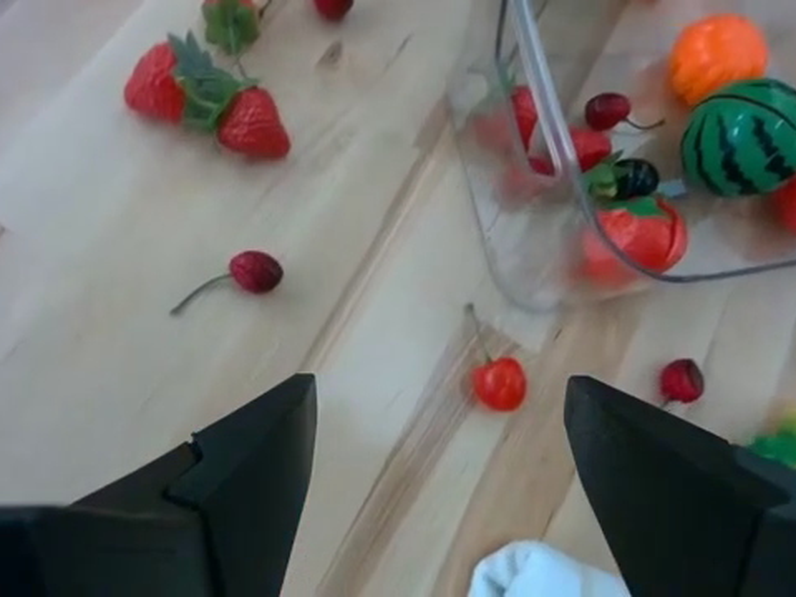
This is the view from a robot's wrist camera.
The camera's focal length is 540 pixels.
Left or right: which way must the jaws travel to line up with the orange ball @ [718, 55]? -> right
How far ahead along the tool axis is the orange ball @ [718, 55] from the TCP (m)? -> approx. 0.230 metres
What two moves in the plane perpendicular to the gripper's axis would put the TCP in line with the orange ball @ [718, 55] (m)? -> 0.170 metres right / 0.085 metres up
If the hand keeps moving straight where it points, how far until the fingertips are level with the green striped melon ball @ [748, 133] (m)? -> approx. 0.186 metres
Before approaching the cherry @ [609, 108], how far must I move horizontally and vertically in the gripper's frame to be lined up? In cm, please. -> 10.8 centimetres right / 5.6 centimetres up
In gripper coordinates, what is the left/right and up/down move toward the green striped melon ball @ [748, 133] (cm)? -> 16.8 centimetres right / 4.5 centimetres up
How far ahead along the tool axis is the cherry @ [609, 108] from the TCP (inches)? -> approx. 8.6 inches
